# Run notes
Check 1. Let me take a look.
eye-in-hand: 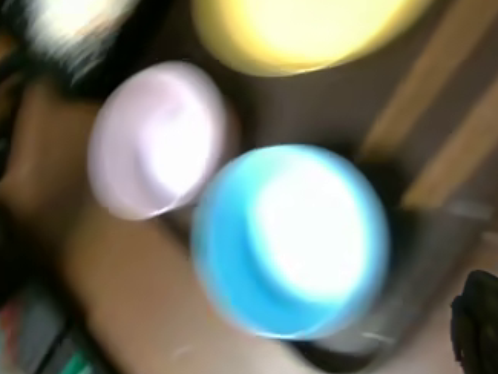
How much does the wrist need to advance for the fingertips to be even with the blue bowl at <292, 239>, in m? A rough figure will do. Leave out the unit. 0.22
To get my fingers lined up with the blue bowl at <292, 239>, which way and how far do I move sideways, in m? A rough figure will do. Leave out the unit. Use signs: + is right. 0.06
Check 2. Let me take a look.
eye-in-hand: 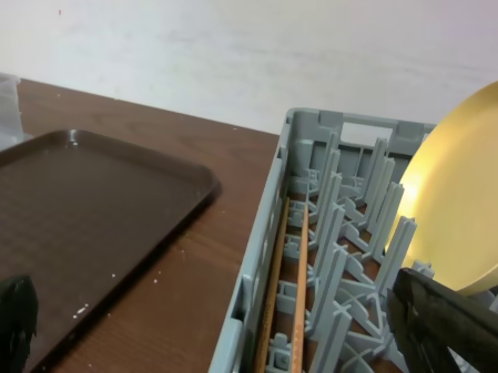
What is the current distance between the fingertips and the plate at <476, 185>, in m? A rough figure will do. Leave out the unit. 0.29
